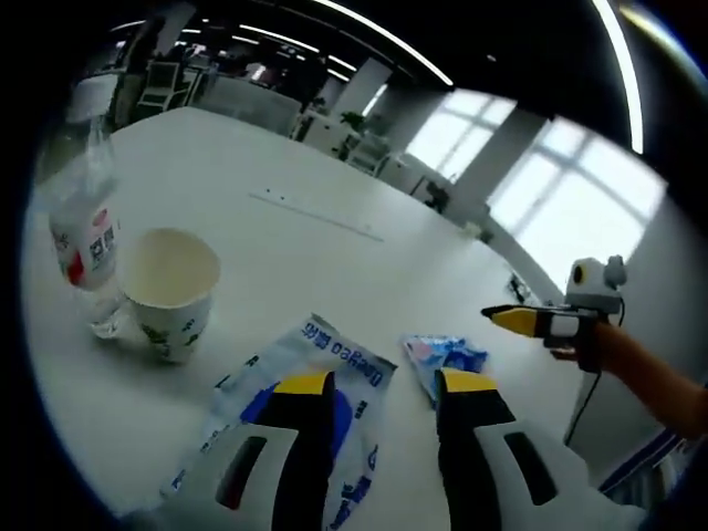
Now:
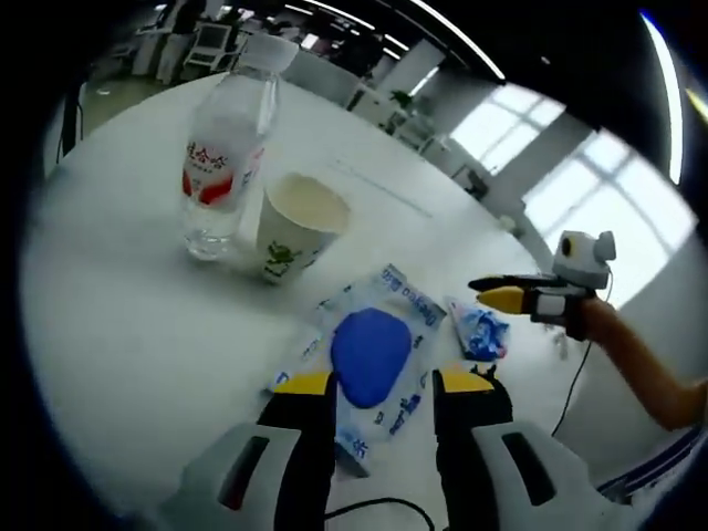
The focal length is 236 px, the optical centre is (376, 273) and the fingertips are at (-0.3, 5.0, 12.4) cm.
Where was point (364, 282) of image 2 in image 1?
[278, 346]
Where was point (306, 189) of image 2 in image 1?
[169, 247]
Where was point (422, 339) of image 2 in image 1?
[365, 405]
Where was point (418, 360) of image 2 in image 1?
[363, 432]
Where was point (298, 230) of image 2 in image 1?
[150, 309]
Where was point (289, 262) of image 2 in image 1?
[165, 342]
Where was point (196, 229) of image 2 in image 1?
[86, 307]
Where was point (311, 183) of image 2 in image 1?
[177, 236]
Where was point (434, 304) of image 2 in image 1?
[377, 358]
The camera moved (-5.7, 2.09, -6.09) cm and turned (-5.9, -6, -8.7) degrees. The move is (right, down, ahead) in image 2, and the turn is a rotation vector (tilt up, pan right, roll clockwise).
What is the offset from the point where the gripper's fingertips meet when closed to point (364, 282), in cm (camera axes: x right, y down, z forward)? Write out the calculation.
Match in image 1: (278, 346)
Lens distortion: too large to triangulate
Estimated depth ≈ 25.4 cm
Right of the camera = (x - centre x) × depth / focal length = (364 - 376) × 25.4 / 236 = -1.3 cm
Down from the camera = (y - centre y) × depth / focal length = (282 - 273) × 25.4 / 236 = 1.0 cm
Offset = (right, down, depth) - fingertips = (-1.3, 1.0, 25.4) - (-0.3, 5.0, 12.4) = (-1.0, -4.0, 13.0) cm
Between the fingers? no
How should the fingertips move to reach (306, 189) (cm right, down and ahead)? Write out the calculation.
Match in image 1: (169, 247)
Lens distortion: too large to triangulate
Estimated depth ≈ 18.2 cm
Right of the camera ≈ -5.8 cm
Down from the camera ≈ -7.0 cm
Offset = (right, down, depth) - fingertips = (-5.8, -7.0, 18.2) - (-0.3, 5.0, 12.4) = (-5.5, -12.0, 5.8) cm
Between the fingers? no
